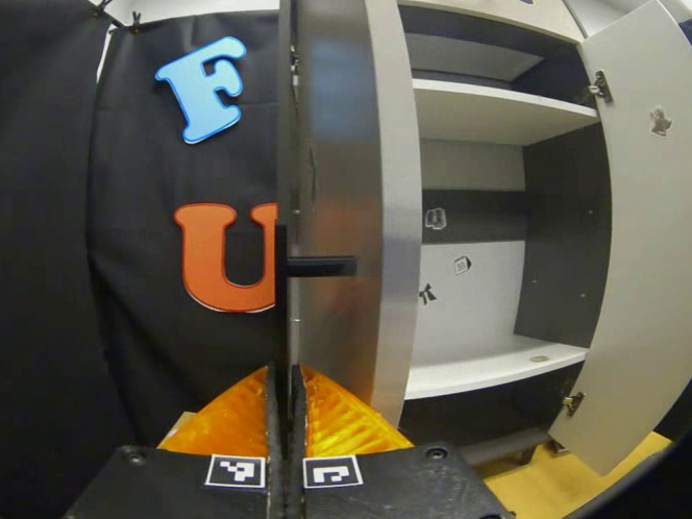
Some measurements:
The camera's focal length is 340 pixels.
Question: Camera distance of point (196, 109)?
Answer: Its depth is about 699 millimeters.

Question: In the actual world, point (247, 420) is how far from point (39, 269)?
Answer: Best guess: 752 millimeters.

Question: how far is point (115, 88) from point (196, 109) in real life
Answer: That's roughly 278 millimeters.

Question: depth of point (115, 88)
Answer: About 636 millimeters from the camera.

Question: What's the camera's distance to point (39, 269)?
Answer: I'd say 506 millimeters.

